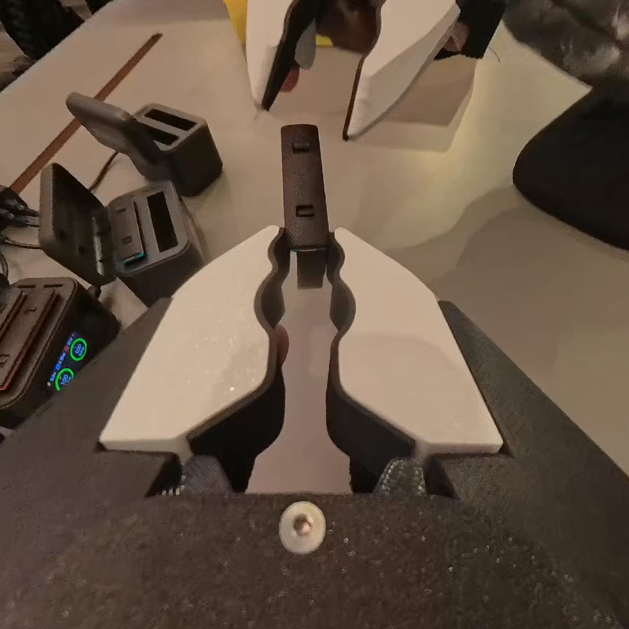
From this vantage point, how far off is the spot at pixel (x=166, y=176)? 0.301 m.
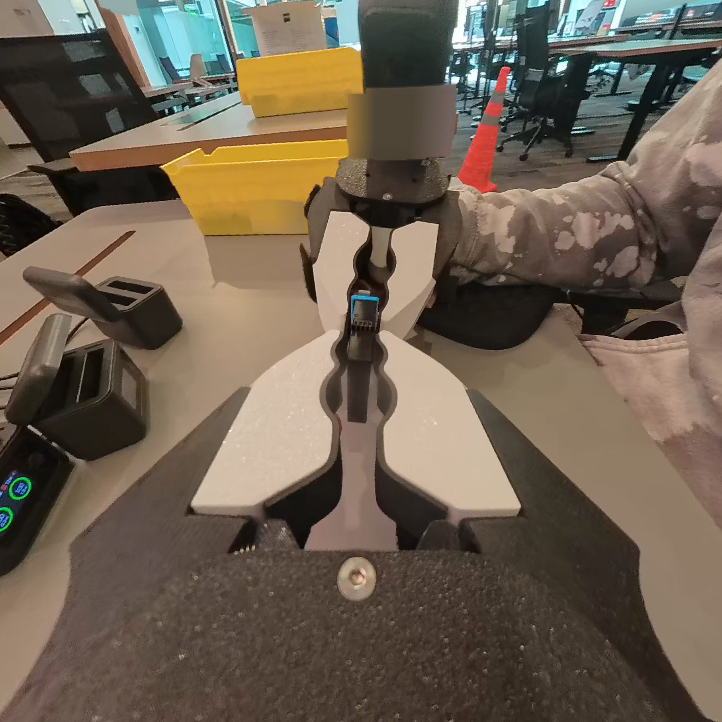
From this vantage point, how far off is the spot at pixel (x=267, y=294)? 0.376 m.
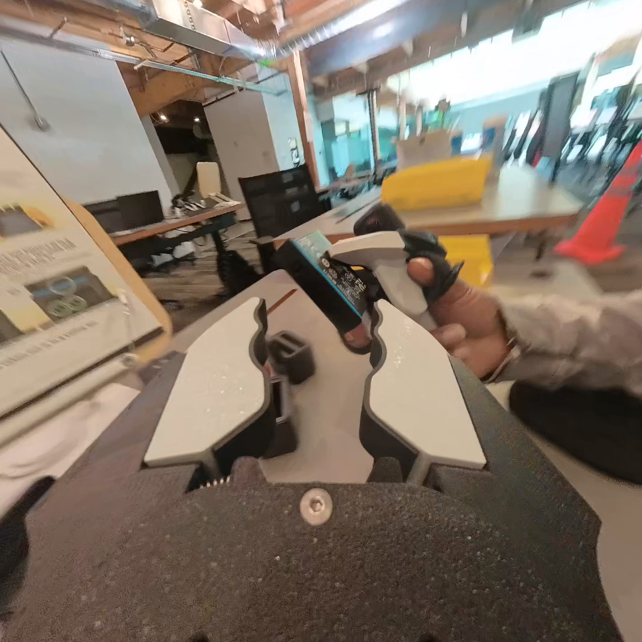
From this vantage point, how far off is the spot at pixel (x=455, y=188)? 0.768 m.
